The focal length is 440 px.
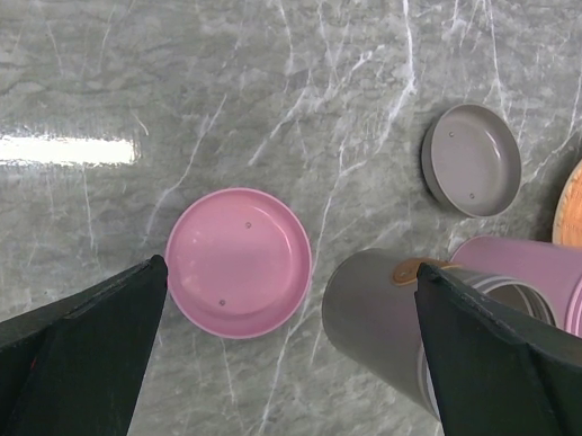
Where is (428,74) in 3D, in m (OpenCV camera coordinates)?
(0.133, -0.138, 0.419)

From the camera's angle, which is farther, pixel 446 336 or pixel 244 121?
pixel 244 121

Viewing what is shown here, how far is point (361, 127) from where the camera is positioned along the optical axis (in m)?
0.396

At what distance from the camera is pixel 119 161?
0.323 meters

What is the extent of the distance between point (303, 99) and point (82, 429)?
0.317 meters

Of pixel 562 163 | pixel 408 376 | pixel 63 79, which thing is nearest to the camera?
pixel 408 376

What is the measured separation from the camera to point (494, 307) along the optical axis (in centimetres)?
10.1

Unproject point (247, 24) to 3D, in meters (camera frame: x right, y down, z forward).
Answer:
(-0.035, -0.154, 0.351)

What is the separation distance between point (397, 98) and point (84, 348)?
14.55 inches

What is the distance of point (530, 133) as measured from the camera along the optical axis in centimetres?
47.6

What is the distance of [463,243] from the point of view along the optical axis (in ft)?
1.474

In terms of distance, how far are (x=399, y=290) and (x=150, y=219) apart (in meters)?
0.190

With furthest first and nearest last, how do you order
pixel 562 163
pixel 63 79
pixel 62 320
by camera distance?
pixel 562 163 → pixel 63 79 → pixel 62 320

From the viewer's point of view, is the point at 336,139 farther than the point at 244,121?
Yes

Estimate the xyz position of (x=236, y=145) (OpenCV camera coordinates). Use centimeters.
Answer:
(-4.3, -5.8, 35.5)

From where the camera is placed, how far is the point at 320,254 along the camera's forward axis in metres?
0.389

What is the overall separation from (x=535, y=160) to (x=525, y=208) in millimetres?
56

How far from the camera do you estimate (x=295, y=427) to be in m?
0.392

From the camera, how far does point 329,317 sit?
0.382m

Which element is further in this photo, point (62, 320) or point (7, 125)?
point (7, 125)

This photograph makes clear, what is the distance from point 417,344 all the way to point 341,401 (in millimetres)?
168

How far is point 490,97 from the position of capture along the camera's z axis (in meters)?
0.451

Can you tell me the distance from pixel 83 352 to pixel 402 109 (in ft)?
1.218
